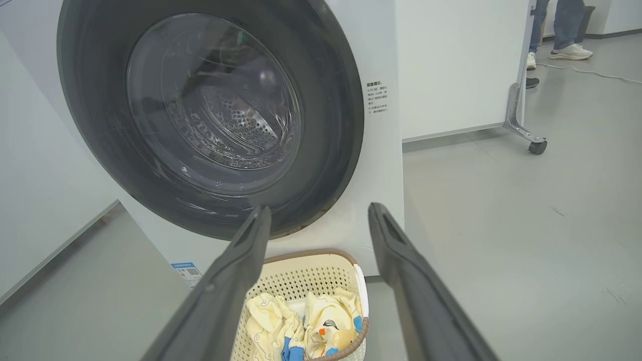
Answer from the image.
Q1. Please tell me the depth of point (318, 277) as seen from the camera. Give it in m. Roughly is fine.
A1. ~0.58 m

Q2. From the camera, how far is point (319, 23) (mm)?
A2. ~288 mm

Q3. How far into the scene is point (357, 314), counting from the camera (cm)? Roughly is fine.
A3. ~45 cm

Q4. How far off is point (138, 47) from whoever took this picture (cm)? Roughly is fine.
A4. ~36 cm

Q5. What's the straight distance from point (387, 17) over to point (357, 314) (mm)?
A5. ~478 mm

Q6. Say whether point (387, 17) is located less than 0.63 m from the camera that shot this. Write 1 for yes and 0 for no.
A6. 1

